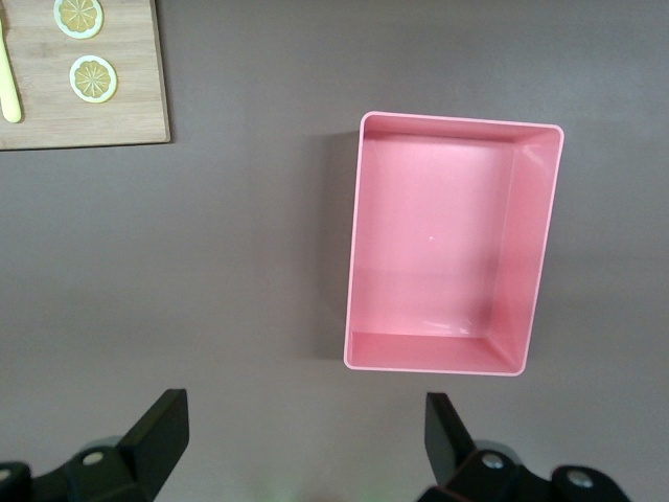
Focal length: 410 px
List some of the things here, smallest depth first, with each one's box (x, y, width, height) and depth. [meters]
wooden cutting board: [0, 0, 169, 150]; 0.521 m
lemon slice: [70, 55, 47, 49]; 0.527 m
pink plastic bin: [344, 112, 219, 263]; 0.585 m

